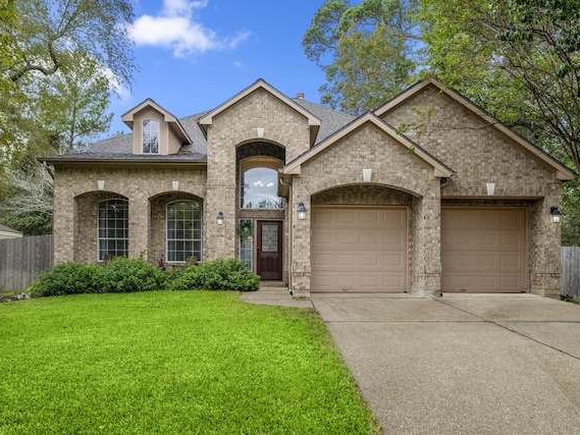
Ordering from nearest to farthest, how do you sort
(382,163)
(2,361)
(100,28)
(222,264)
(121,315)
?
(2,361) → (121,315) → (382,163) → (222,264) → (100,28)

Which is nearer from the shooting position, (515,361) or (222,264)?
(515,361)

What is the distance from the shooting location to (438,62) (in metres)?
8.77

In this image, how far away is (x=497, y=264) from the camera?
9.62 metres

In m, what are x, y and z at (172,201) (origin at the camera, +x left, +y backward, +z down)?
(4.13, -12.78, -0.58)

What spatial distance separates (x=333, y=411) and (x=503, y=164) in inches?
338

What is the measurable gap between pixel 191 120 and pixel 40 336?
11720mm

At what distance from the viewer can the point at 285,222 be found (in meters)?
12.3

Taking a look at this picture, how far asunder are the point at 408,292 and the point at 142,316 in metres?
6.42

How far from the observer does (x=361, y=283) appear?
9484 mm

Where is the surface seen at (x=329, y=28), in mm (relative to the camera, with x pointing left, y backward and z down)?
(-2690, -24150, -12764)

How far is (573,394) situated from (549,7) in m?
6.10

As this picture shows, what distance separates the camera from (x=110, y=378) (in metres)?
3.79

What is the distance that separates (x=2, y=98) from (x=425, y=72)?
13.5m

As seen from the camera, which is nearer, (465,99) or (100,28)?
(465,99)

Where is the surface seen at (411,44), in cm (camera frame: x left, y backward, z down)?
(-714, -2099, -1019)

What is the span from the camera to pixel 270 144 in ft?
40.7

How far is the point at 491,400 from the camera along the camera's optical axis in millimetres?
3383

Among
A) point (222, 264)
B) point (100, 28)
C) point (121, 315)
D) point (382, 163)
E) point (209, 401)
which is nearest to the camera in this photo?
point (209, 401)

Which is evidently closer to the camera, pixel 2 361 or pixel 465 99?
pixel 2 361

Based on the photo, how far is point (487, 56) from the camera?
9102 mm

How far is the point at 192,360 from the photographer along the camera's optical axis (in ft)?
14.1

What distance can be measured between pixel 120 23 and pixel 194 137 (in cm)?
437
